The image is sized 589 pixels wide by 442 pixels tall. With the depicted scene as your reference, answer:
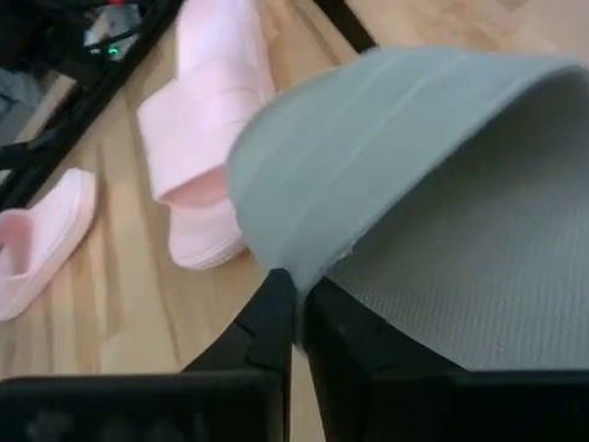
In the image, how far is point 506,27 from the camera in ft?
0.689

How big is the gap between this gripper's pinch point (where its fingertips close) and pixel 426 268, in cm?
4.5

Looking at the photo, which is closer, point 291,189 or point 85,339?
point 291,189

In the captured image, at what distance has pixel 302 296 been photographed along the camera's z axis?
95 millimetres

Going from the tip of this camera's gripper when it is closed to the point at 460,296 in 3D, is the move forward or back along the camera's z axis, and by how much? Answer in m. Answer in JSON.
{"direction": "forward", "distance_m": 0.019}

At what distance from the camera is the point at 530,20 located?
0.204 m

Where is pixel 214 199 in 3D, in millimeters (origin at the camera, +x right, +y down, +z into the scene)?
(-57, -15, 278)

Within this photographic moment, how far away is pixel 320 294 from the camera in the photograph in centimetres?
9.2

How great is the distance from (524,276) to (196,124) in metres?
0.207

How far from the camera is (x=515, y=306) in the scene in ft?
0.406

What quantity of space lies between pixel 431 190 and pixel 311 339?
0.069 meters

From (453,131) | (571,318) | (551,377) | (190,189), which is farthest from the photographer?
(190,189)

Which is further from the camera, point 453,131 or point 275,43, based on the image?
point 275,43

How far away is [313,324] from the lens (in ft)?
0.298

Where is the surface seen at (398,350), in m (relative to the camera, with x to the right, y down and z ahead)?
(0.017, 0.021, 0.067)

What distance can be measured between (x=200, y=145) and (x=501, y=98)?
197 mm

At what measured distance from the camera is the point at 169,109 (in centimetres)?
27.3

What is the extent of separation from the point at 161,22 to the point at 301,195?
40.4cm

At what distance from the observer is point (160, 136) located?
0.276 meters

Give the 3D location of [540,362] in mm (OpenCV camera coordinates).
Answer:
(68, 39, 115)

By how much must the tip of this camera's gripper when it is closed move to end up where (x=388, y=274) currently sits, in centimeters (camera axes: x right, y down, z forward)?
(2.6, -0.1, 2.0)

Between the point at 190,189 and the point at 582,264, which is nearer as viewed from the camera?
the point at 582,264

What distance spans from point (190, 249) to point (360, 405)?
0.729ft

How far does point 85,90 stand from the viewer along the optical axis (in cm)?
47.0

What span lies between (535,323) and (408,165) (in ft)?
0.212

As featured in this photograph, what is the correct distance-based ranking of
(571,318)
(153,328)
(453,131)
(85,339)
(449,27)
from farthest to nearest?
(85,339) → (153,328) → (449,27) → (571,318) → (453,131)

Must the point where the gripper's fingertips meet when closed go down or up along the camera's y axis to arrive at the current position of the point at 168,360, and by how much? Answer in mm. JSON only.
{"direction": "down", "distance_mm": 87}
